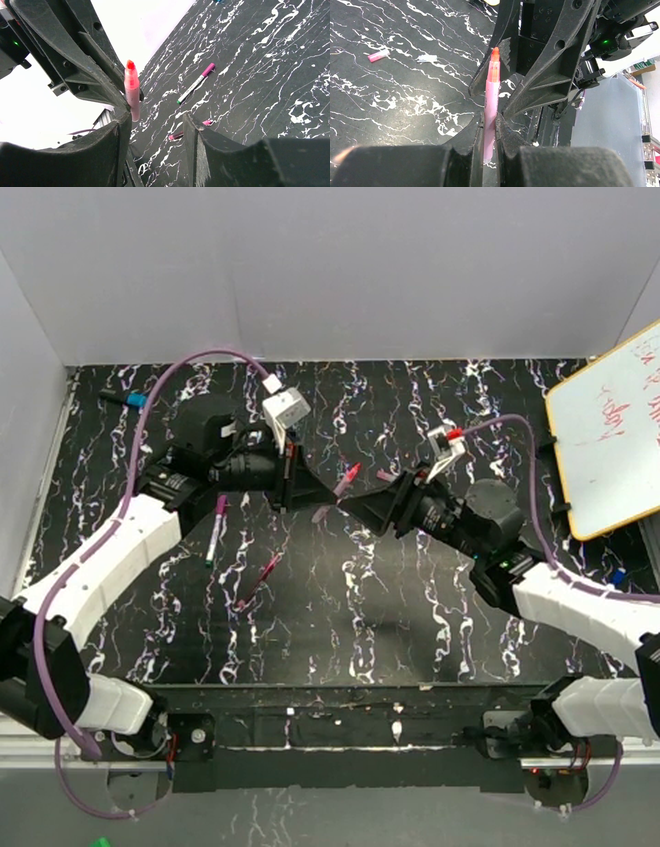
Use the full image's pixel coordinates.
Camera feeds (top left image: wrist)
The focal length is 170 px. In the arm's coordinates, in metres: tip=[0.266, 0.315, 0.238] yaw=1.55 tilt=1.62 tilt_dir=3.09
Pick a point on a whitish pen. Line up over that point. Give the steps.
Whitish pen: pixel (194, 84)
Spot straight below the gripper: (156, 115)
Offset right in the image ≈ -0.057 m (as if seen from straight overhead; perspective puts the point's pixel right of the landing spot)
Offset up in the image ≈ 0.244 m
Image right, in the arm's axes = (cos(yaw), sin(yaw)) = (cos(1.55), sin(1.55)) = (0.021, 1.000)
Image up, in the arm's axes = (-sin(yaw), cos(yaw)) = (-1.000, 0.021)
Move = offset right × image right + offset up × image up = -0.057 × (0.021, 1.000) + 0.244 × (-1.000, 0.021) = (-0.245, -0.052) m
Goal = tip + move = (0.266, 0.315) + (-0.245, -0.052) = (0.021, 0.263) m
Length of the move = √((-0.245)² + (-0.052)²) = 0.250 m
Lined up already (within 0.02 m)? 0.250 ≥ 0.02, so no
